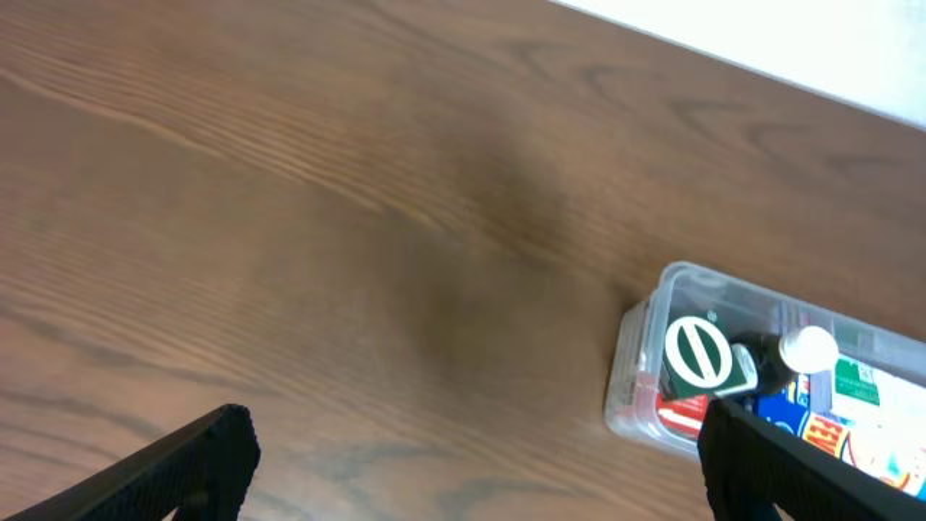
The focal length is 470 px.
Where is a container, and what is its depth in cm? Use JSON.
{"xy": [699, 291], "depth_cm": 36.2}
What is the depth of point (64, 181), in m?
0.412
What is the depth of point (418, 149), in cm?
46.8
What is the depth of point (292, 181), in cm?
43.8
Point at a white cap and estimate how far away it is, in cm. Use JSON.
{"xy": [808, 348], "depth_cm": 32.0}
